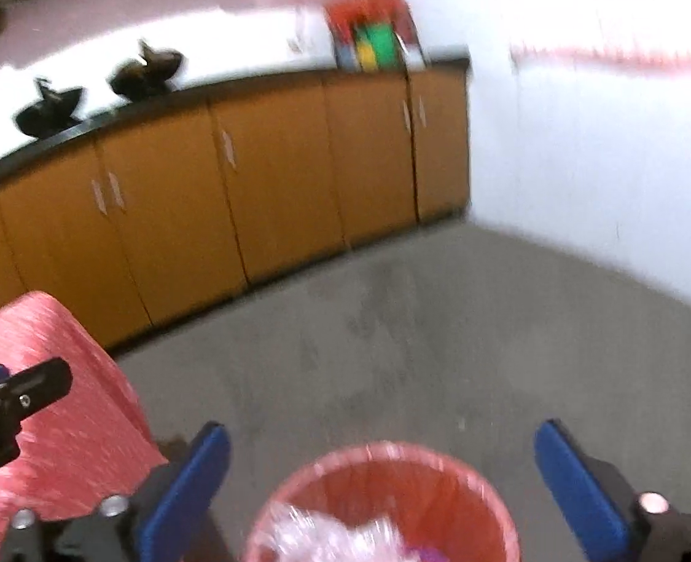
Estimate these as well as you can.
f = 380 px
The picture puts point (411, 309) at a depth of 118.3cm.
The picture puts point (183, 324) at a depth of 129.6cm.
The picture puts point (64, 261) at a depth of 94.0cm.
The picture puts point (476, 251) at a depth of 152.0cm.
